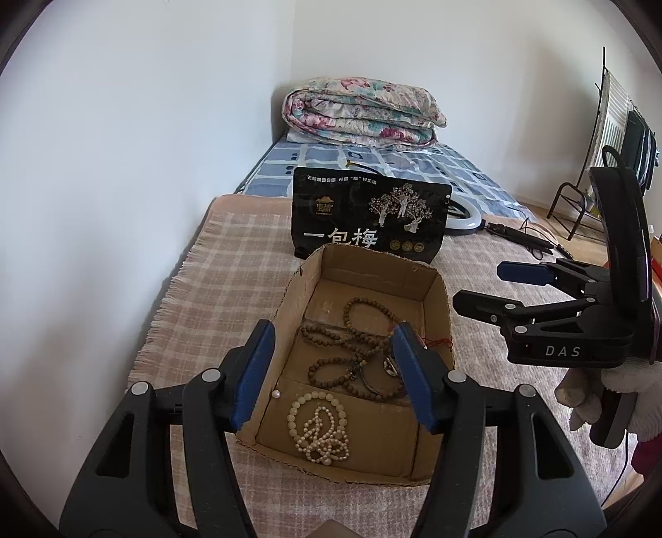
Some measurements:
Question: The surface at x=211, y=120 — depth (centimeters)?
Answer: Approx. 43.6 cm.

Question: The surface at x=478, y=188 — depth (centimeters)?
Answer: Approx. 85.7 cm.

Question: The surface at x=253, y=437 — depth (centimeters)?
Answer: Approx. 18.5 cm.

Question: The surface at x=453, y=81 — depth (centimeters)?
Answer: Approx. 120.9 cm.

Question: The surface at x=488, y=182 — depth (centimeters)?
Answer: Approx. 94.7 cm.

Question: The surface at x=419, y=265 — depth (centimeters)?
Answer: Approx. 32.0 cm.

